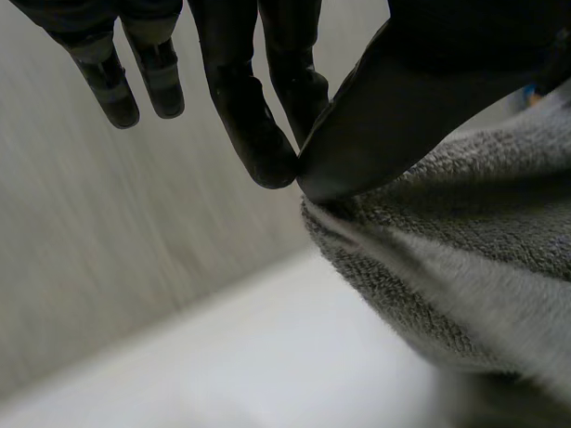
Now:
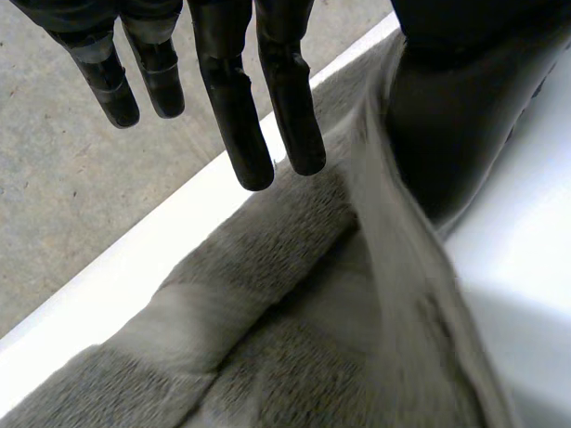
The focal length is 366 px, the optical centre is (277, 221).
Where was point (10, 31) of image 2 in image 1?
[32, 146]
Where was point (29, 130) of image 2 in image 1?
[5, 241]
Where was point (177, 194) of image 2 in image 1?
[137, 342]
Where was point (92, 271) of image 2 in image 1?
[1, 422]
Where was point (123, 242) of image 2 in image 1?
[55, 389]
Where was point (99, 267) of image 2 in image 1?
[12, 420]
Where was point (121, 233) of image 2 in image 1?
[58, 370]
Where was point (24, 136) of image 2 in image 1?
out of view
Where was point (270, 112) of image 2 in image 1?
[261, 272]
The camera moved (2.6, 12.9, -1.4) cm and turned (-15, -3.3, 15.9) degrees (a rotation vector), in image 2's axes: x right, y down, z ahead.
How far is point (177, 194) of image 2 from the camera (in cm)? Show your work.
Match in image 1: (137, 342)
Lens distortion: small
With the camera's turn undone = (137, 342) rotated by (15, 3.3, -15.9) degrees = (191, 270)
Parallax in y = 270 − 194 = 76 px
Pixels from centre = 270 − 221 = 49 px
Depth = (focal length × move down − pixels from centre × move ahead) ÷ parallax = (366 × 12.9 − 49 × (-1.4)) ÷ 76 = (4721.4 − (-68.6)) ÷ 76 = 4790 ÷ 76 = 63.0 cm
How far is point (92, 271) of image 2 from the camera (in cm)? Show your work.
Match in image 1: (1, 422)
Lens distortion: small
With the camera's turn undone = (1, 422) rotated by (15, 3.3, -15.9) degrees = (105, 360)
Parallax in y = 360 − 271 = 89 px
Pixels from centre = 360 − 221 = 139 px
Depth = (focal length × move down − pixels from centre × move ahead) ÷ parallax = (366 × 12.9 − 139 × (-1.4)) ÷ 89 = (4721.4 − (-194.6)) ÷ 89 = 4916 ÷ 89 = 55.2 cm
